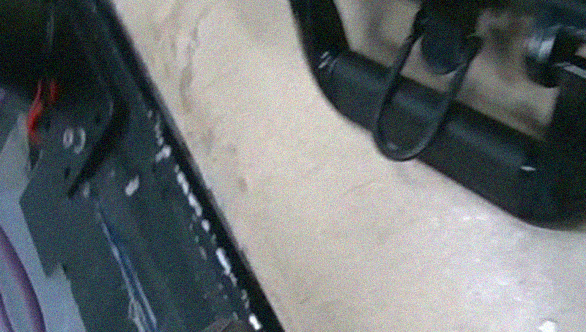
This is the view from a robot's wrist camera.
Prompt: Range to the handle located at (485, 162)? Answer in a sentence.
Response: It's 20.4 cm away.

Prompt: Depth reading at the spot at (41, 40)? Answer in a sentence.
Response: It's roughly 42.8 cm from the lens.

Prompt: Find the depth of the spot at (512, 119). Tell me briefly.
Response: About 21.0 cm from the camera.

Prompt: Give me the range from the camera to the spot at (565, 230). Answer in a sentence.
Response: I'd say 20.2 cm.

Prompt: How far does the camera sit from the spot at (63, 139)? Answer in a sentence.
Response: The depth is 41.1 cm.

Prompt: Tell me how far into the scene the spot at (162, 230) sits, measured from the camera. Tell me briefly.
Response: Roughly 35.0 cm from the viewpoint.

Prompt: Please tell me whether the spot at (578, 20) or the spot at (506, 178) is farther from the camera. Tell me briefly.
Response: Farther: the spot at (506, 178)

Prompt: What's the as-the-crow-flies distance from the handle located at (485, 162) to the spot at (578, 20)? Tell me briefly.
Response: approx 5.8 cm

